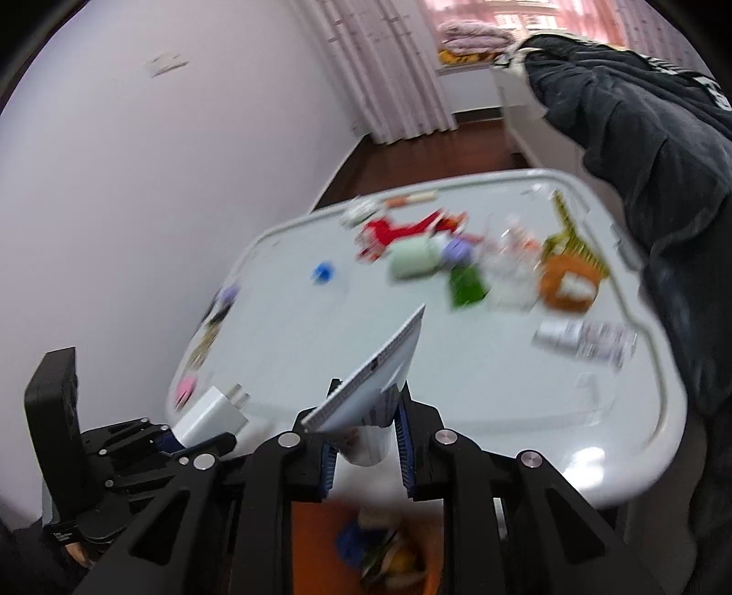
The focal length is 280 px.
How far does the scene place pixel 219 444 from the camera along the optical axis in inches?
6.54

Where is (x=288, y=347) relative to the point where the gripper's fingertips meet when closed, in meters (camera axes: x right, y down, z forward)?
(-0.099, 0.001, 0.201)

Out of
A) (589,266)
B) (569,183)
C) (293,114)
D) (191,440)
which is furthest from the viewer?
(293,114)

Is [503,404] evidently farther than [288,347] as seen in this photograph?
No

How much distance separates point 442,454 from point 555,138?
747 millimetres

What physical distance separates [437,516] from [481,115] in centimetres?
214.8

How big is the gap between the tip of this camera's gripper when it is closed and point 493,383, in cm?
12.9

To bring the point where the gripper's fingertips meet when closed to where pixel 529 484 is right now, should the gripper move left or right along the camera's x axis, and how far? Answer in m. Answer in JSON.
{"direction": "right", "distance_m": 0.041}

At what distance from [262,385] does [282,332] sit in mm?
77

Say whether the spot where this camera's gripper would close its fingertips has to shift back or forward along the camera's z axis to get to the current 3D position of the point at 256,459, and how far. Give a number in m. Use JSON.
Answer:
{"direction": "back", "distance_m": 0.061}

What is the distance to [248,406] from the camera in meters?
0.295

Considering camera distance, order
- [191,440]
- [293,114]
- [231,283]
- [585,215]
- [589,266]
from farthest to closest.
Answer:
1. [293,114]
2. [231,283]
3. [585,215]
4. [589,266]
5. [191,440]

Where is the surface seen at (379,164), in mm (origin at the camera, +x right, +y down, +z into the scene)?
(67, -932, 1551)

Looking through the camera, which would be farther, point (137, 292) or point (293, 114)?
point (293, 114)

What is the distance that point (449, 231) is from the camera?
33.0 centimetres

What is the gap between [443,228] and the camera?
1.088 feet

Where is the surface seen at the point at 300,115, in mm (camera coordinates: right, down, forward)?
(-342, -1008, 1116)

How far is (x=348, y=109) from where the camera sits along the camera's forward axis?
61.37 inches

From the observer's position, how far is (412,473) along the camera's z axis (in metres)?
0.069

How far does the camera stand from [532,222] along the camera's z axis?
297 millimetres

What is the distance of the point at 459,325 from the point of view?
25.7 cm

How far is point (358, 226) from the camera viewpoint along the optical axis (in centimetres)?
43.2

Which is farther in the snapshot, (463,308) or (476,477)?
(463,308)

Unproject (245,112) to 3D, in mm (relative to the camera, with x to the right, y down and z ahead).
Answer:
(-479, -793, 801)

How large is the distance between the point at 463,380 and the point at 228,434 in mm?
192

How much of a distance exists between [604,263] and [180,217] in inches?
35.84

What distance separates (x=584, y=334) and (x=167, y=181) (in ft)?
3.026
